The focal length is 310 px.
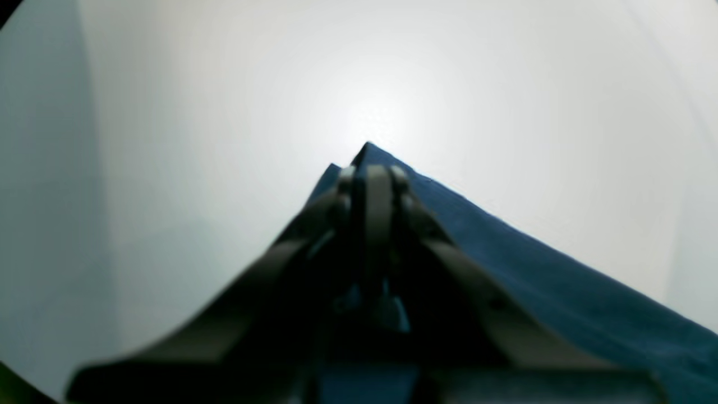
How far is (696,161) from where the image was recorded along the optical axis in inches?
10.34

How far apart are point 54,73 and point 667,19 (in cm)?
49.3

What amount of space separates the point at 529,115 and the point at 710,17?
11.21 inches

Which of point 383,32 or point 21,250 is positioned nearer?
point 21,250

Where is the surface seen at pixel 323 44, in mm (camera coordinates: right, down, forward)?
(-27, -104, 198)

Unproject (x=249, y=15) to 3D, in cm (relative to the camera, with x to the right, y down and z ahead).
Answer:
(-7.3, -11.9, 19.0)

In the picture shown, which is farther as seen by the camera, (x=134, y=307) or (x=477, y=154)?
(x=477, y=154)

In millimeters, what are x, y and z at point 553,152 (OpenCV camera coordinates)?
(140, -39, 226)

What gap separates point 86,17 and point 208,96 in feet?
0.264

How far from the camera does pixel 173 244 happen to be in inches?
6.21

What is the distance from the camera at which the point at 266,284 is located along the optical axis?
67 millimetres

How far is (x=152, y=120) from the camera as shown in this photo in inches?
6.54

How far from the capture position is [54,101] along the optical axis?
0.157 meters

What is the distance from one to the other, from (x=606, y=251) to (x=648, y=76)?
0.175 metres

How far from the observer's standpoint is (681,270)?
0.235 metres

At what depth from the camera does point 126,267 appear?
0.495 ft

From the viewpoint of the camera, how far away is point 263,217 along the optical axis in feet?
0.560

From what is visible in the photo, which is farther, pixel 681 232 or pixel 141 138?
pixel 681 232

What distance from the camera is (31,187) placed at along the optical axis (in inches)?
5.79

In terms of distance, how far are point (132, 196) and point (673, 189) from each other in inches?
15.33

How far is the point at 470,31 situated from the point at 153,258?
0.839 ft
